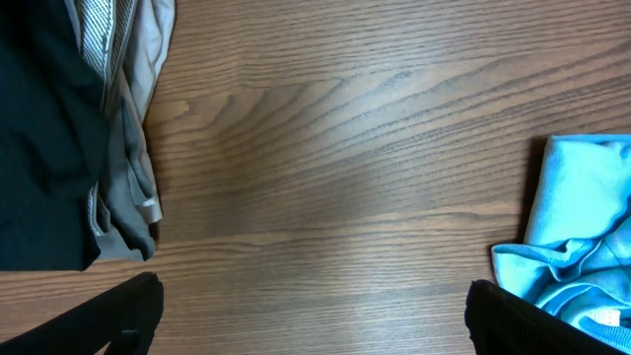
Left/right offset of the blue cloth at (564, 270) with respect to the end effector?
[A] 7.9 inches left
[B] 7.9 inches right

[B]

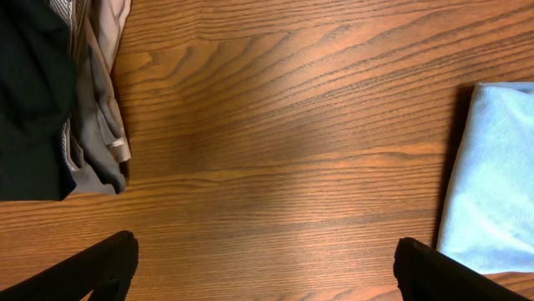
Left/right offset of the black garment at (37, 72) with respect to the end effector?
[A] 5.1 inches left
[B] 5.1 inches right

[A]

